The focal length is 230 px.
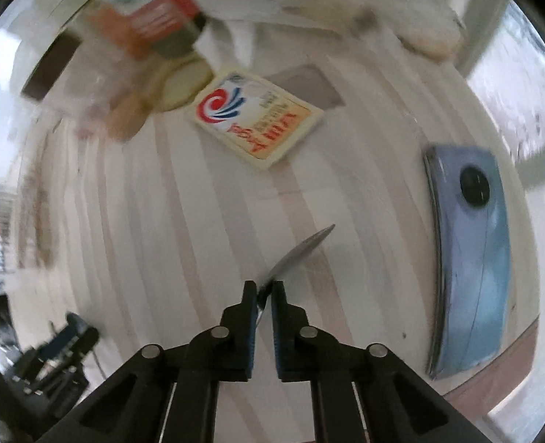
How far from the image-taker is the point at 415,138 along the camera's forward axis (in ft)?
0.414

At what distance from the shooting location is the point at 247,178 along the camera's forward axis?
148mm

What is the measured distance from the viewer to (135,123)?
0.584 feet

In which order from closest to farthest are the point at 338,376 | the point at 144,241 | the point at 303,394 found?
the point at 338,376
the point at 303,394
the point at 144,241

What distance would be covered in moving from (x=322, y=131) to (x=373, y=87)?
0.059 metres

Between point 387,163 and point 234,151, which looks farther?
point 234,151

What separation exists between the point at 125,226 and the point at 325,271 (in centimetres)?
16.6

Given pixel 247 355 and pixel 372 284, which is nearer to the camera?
pixel 247 355

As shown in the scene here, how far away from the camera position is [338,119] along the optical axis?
13.9 cm

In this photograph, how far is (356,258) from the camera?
127mm

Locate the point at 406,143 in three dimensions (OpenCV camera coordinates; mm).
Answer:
(91, -54, 128)

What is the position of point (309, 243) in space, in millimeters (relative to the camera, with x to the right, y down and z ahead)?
(22, 13, 134)

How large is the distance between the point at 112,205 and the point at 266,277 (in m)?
0.160

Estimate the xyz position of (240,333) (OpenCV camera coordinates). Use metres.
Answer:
(-0.012, 0.042, 0.077)

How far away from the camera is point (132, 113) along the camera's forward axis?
17.1 centimetres

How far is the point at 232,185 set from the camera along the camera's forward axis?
0.489ft

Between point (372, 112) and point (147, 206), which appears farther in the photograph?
point (147, 206)

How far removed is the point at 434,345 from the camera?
0.106 m

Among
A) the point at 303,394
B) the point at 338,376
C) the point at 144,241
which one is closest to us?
the point at 338,376

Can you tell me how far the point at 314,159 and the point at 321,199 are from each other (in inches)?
1.05

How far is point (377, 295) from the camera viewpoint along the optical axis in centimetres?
12.2

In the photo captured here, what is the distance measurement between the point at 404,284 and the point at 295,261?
0.234 feet

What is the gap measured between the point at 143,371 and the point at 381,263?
0.431ft
